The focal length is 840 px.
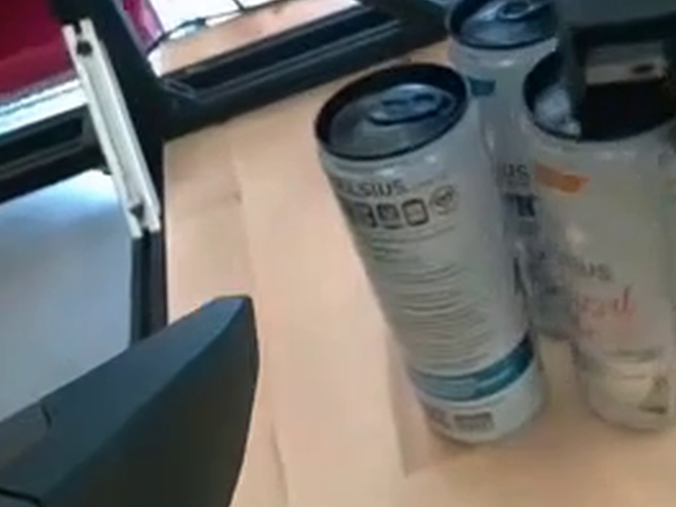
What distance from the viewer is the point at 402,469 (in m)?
0.36

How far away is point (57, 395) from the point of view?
0.08 m

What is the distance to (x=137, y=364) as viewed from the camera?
8.5 cm

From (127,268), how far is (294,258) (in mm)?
121

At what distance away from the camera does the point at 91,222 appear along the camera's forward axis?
23.87 inches

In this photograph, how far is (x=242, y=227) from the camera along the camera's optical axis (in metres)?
0.54

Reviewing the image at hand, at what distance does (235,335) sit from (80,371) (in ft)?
1.35

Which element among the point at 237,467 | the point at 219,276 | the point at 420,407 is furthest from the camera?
the point at 219,276

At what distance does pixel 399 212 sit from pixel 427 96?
0.04m

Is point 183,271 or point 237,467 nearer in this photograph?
point 237,467

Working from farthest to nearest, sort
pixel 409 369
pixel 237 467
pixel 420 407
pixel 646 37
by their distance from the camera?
pixel 420 407 > pixel 409 369 > pixel 646 37 > pixel 237 467

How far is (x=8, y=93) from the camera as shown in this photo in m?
2.32

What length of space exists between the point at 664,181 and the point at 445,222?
0.07 m

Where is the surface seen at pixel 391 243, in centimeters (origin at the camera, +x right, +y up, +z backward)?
(1.9, 0.4, -28.4)

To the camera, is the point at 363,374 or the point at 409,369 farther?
the point at 363,374

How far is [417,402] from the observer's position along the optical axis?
388mm

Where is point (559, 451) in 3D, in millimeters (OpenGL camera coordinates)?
(92, -82, -344)

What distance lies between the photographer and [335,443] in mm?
387

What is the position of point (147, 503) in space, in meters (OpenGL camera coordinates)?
(-0.017, -0.022, -0.078)

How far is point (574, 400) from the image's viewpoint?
1.171 ft

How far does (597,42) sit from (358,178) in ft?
0.31

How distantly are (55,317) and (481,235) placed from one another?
33.6 centimetres
